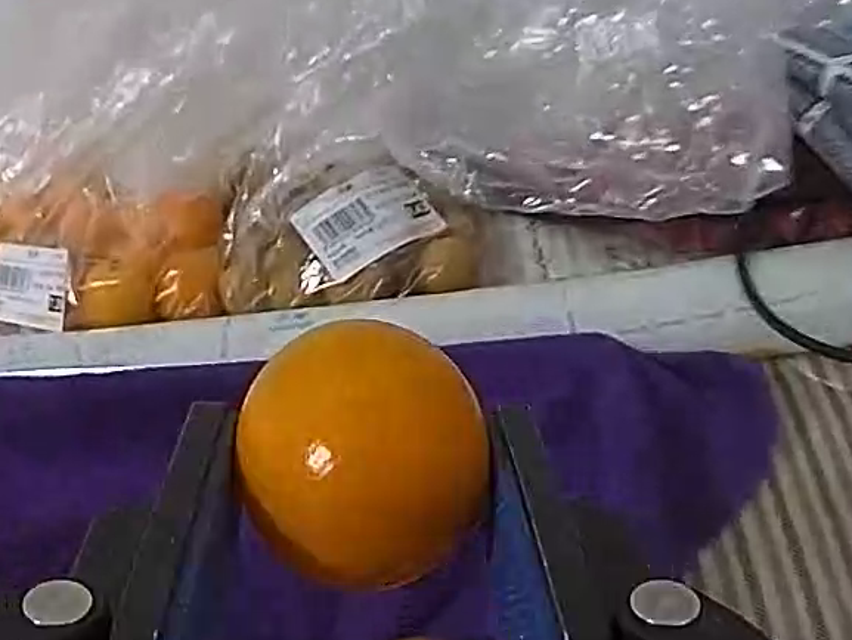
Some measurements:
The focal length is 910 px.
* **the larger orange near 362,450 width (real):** 0.030 m
